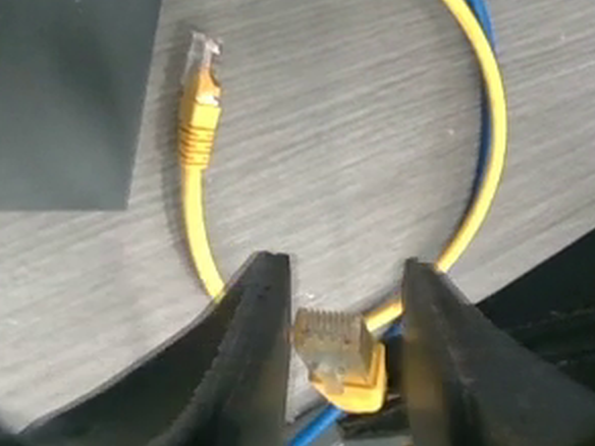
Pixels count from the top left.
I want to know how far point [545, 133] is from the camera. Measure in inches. Roughly 15.0 in
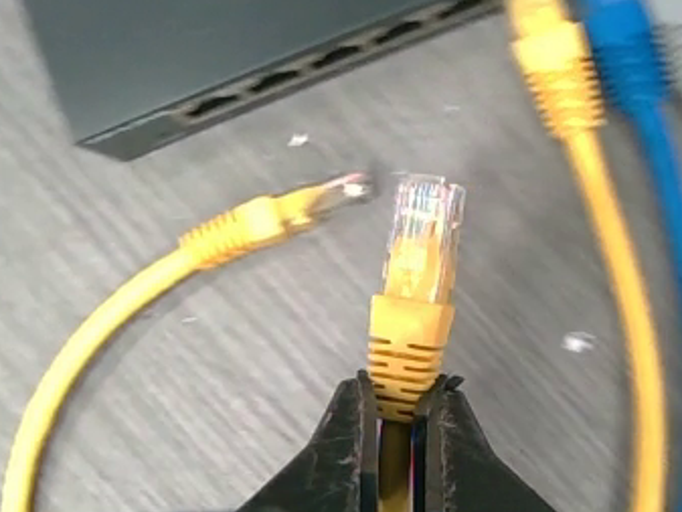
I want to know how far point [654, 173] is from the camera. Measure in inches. Roughly 6.5 in
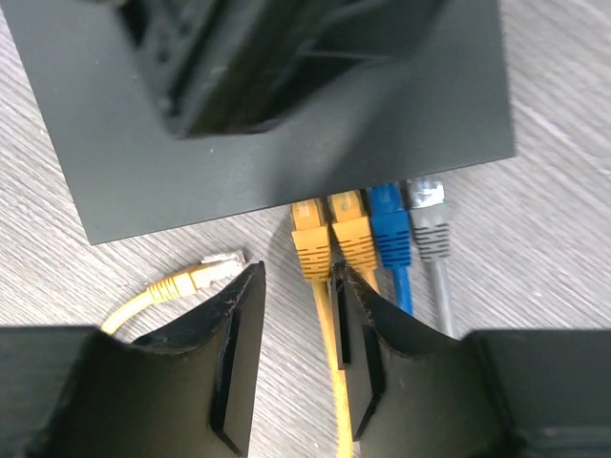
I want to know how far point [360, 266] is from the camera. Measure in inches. Roughly 5.6 in
